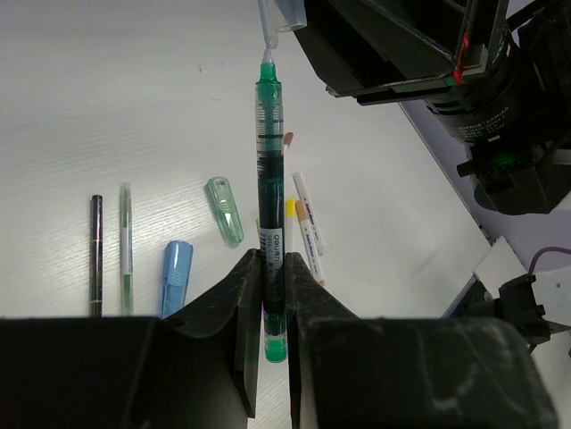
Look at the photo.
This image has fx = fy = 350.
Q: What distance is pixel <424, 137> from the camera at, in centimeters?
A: 82.7 cm.
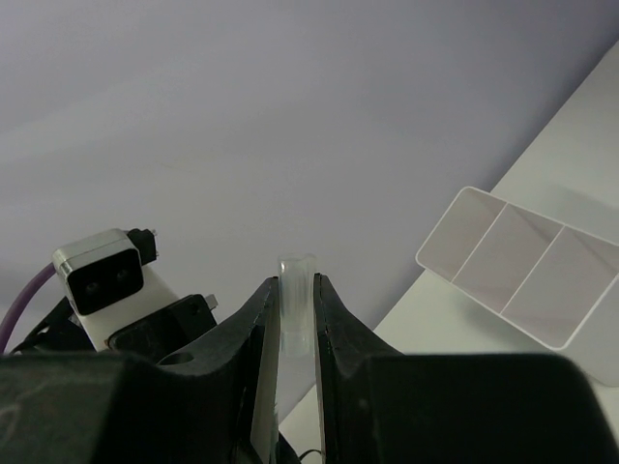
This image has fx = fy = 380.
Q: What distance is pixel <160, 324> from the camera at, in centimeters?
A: 23.1 cm.
